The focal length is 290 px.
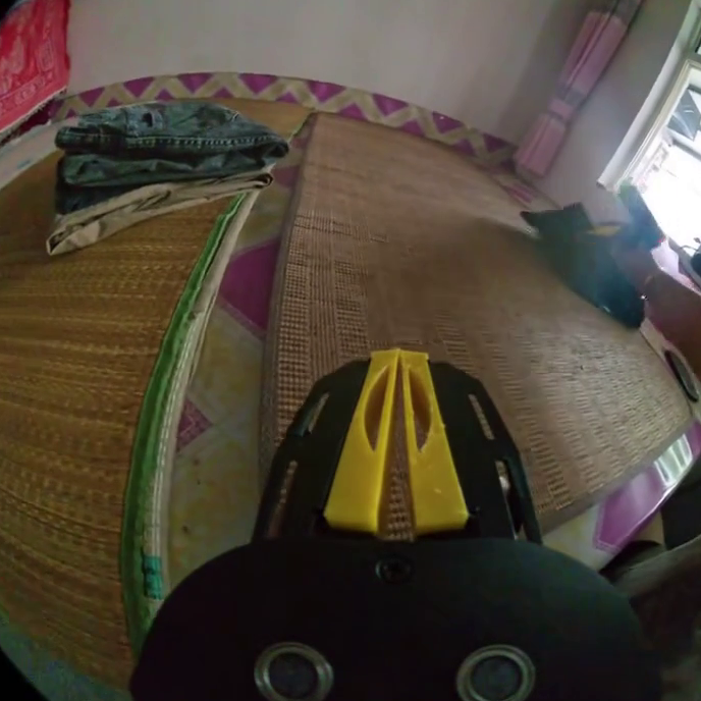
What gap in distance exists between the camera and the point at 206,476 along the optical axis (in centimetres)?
25.2

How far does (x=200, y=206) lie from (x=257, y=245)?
0.512 ft

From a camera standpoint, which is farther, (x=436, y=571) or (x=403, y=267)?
(x=403, y=267)

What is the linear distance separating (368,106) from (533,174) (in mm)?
1344

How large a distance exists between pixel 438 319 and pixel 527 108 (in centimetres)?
246.0

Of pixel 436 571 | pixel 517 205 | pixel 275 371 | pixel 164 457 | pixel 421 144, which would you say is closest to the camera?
pixel 436 571

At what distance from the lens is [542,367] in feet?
1.408

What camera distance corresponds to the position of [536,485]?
0.289 meters

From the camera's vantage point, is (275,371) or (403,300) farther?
(403,300)

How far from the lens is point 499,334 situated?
459 millimetres

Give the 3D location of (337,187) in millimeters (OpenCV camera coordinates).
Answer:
(-46, -424, 694)

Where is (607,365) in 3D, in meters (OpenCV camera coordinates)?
(0.580, 0.035, 0.484)

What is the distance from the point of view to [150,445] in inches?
9.11

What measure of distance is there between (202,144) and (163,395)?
46.0 cm

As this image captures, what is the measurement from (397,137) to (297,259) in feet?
5.177

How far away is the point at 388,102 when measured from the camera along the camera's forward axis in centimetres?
159.4

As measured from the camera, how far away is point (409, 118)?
1687 millimetres

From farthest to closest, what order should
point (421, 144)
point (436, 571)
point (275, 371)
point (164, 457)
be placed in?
point (421, 144)
point (275, 371)
point (164, 457)
point (436, 571)

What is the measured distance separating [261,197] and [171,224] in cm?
23.4

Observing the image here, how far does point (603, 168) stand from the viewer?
1.163 m

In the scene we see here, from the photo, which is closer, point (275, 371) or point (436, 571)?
point (436, 571)

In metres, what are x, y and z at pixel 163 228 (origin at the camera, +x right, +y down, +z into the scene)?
(-0.331, -0.204, 0.426)

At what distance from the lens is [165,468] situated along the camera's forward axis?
23.3 cm
